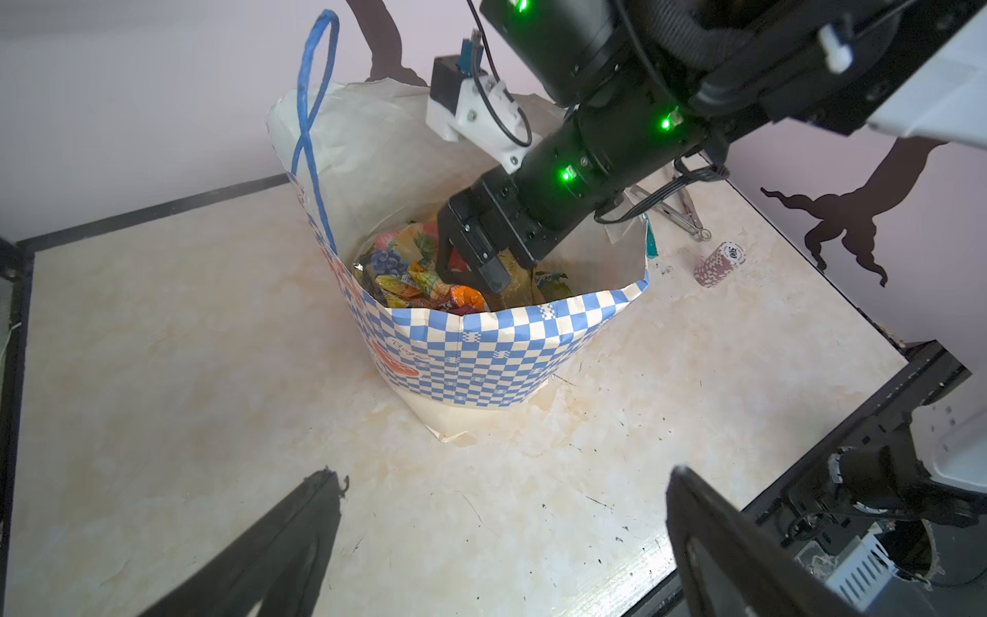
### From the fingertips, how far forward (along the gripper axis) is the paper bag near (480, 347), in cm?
Still 13.4cm.

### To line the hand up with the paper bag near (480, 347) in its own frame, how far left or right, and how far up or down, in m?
You'd move 0.011m to the left and 0.049m down.

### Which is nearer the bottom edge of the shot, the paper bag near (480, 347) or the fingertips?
The fingertips are nearer the bottom of the shot than the paper bag near (480, 347).

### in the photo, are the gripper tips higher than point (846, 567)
Yes.

